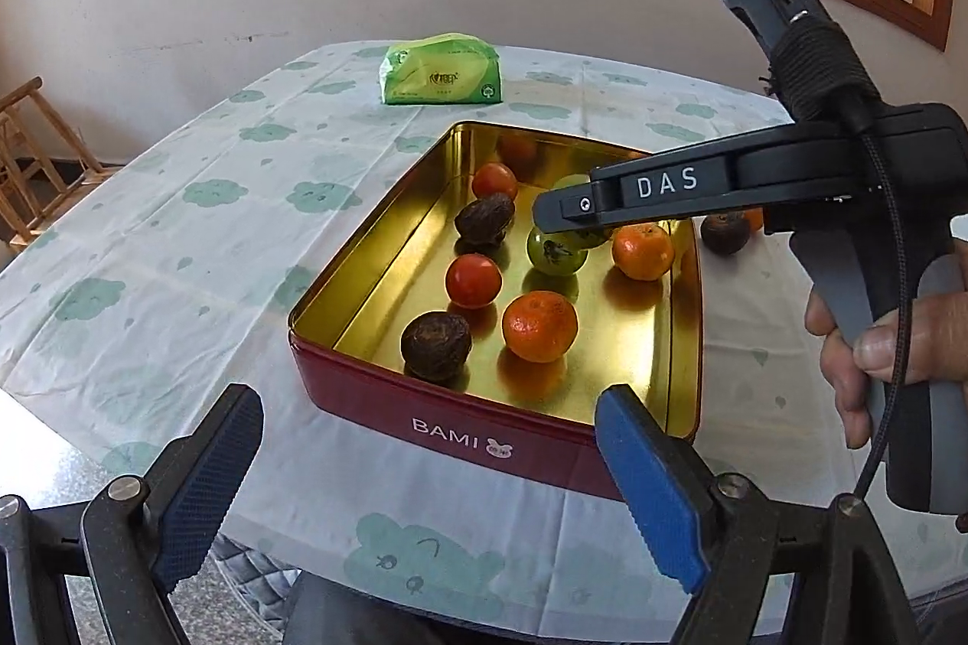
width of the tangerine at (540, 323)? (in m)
Approximately 0.04 meters
